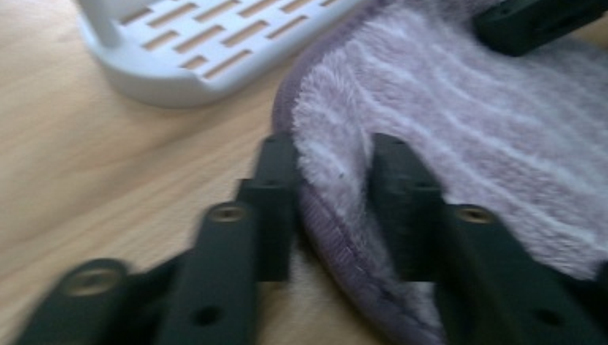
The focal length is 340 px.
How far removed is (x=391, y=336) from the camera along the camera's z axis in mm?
86

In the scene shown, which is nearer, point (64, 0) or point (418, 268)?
point (418, 268)

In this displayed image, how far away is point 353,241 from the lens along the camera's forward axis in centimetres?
8.5

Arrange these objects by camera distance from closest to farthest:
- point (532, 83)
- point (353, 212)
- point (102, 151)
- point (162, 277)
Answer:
point (162, 277) < point (353, 212) < point (102, 151) < point (532, 83)

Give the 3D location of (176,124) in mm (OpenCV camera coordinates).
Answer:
(-45, -17, 121)

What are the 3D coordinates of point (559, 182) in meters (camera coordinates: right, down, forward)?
(0.077, 0.003, 0.101)

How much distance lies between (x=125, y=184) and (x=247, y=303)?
0.254 feet

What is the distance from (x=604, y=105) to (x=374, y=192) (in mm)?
104

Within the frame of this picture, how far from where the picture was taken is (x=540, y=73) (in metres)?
0.138

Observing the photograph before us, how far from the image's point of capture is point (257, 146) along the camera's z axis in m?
0.120

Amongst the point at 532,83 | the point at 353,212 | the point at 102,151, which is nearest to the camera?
the point at 353,212

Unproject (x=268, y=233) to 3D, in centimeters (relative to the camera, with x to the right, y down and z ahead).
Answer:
(-0.8, 1.3, 7.6)

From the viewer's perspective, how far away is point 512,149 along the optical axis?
113mm

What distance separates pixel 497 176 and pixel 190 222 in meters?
0.094

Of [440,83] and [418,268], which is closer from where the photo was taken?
[418,268]

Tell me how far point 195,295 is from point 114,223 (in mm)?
65

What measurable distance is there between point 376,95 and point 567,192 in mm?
66

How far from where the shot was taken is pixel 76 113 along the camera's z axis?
12.0cm

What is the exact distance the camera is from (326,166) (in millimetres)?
91

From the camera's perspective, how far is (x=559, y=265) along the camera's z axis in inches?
3.51

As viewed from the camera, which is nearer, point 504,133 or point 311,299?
point 311,299

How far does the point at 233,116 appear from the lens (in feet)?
0.409
